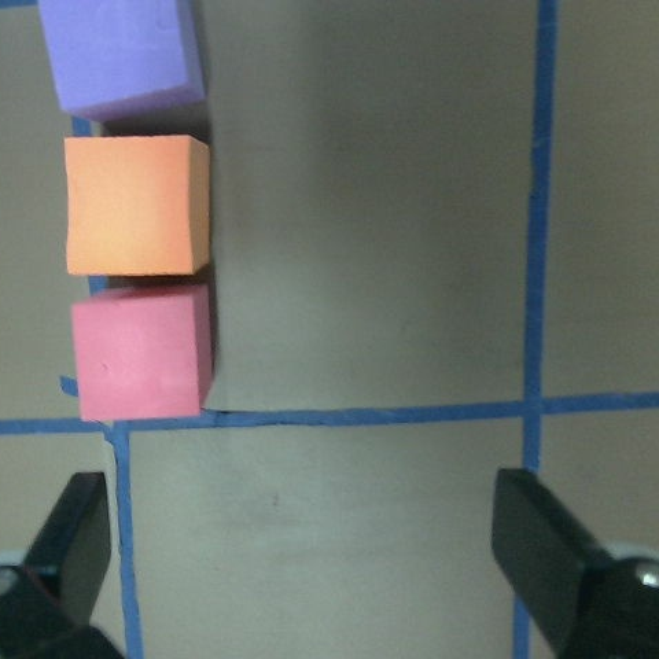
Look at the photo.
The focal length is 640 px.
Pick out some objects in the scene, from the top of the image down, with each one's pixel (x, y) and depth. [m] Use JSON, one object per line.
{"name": "purple cube", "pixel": [110, 59], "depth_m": 0.275}
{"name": "orange cube", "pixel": [139, 205], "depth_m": 0.288}
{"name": "pink cube", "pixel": [142, 353], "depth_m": 0.305}

